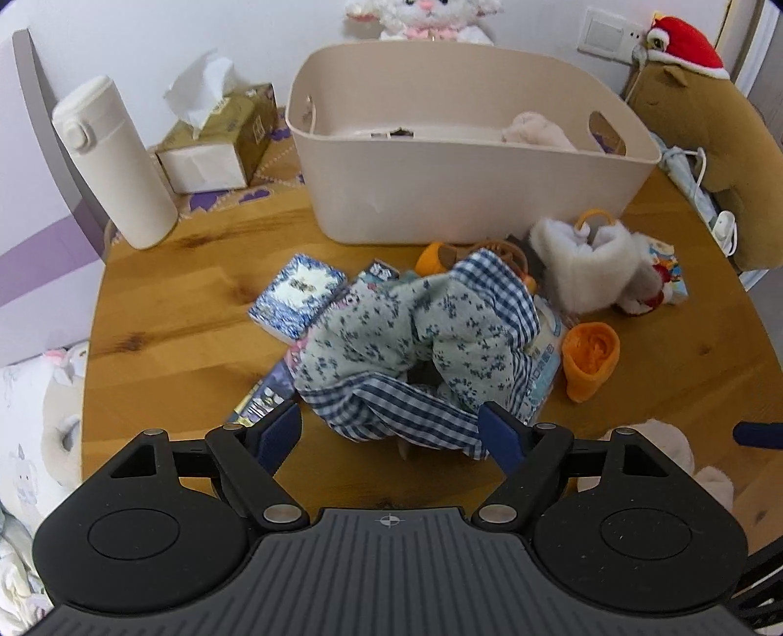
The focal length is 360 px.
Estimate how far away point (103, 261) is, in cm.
41.4
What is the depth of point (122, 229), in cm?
27.7
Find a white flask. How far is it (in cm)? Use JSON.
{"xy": [113, 162], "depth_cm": 21.5}
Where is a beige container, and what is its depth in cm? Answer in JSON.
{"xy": [465, 196], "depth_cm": 23.7}
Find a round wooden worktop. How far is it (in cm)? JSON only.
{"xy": [186, 313], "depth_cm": 27.3}
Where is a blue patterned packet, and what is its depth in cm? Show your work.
Pixel: (299, 294)
Opposite edges: (265, 330), (326, 264)
Span in pixels = √((326 - 265)² + (330 - 264)²) = 90 px
True span ≈ 6.7 cm
Distance = focal length · true span / span in pixels = 360 · 6.7 / 90 = 26.8 cm
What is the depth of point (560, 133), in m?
0.259
